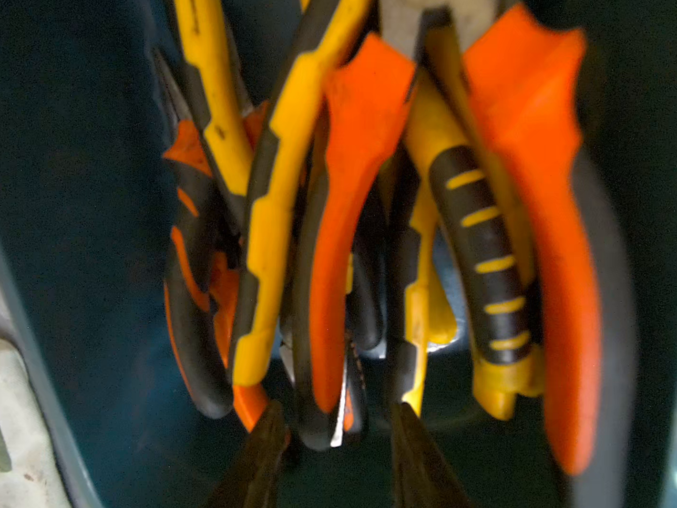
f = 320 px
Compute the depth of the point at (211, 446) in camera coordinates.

144 mm

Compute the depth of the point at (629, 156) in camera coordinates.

71 mm

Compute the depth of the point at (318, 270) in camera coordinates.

84 mm

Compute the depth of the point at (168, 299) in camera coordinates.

107 mm

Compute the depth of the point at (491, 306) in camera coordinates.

79 mm

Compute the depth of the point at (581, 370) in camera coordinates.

69 mm

